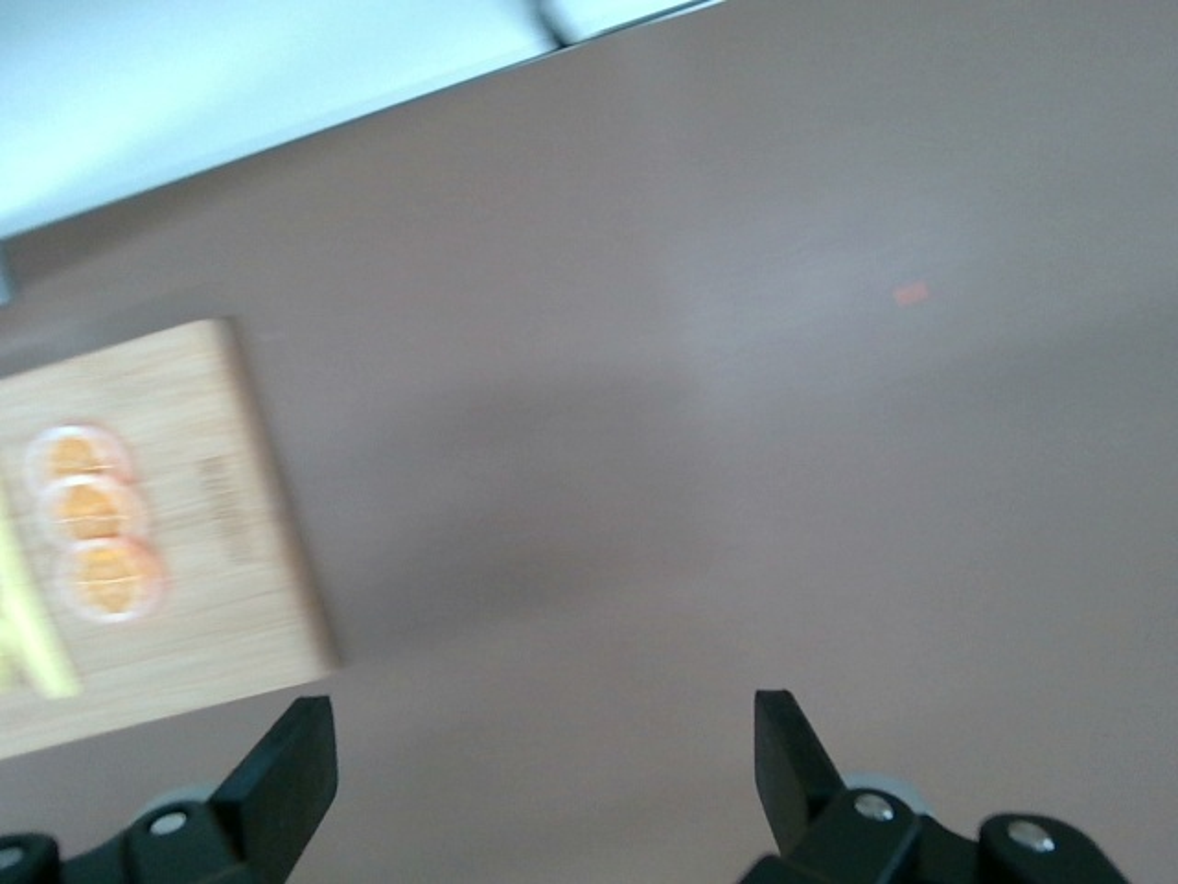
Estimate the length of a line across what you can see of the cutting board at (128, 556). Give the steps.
Physical size ≈ 24.4 cm
Opposite edges: (79, 357), (168, 714)
Size in pixels = √((168 − 79)² + (714 − 357)²) = 368 px
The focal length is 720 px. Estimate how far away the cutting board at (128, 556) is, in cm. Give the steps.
Distance = focal length × physical size / size in pixels = 720 × 24.4 / 368 = 47.7 cm
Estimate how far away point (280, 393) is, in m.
0.458
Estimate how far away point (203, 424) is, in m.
0.455
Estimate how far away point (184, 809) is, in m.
0.107
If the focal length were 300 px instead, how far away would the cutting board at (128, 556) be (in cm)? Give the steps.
Distance = focal length × physical size / size in pixels = 300 × 24.4 / 368 = 19.9 cm
